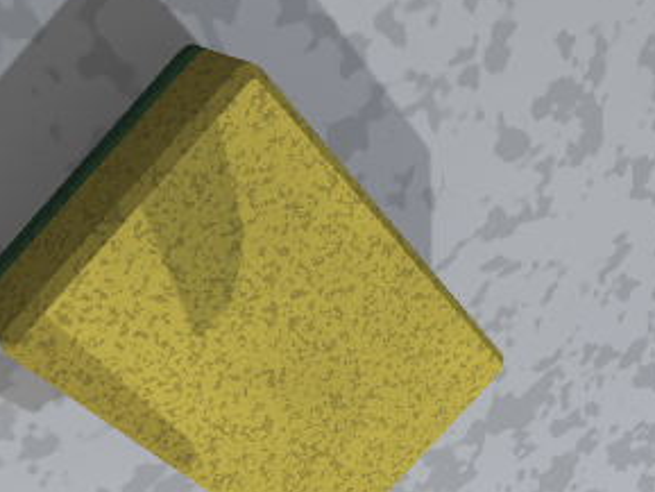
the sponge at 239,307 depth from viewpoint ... 0.14 metres
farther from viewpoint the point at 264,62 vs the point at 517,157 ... the point at 517,157
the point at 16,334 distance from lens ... 0.12 metres
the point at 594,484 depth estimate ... 0.26 metres
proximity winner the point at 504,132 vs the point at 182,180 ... the point at 182,180
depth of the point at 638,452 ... 0.26 metres
